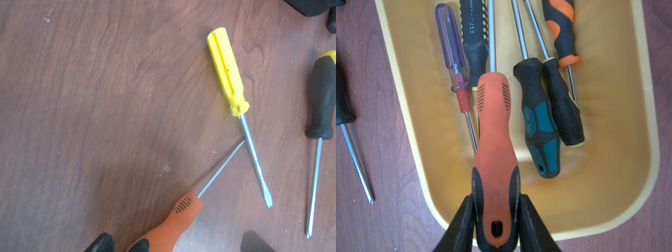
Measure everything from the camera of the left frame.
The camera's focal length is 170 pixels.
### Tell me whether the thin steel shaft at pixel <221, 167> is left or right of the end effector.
right

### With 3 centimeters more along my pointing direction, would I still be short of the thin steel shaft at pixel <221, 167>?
Yes.

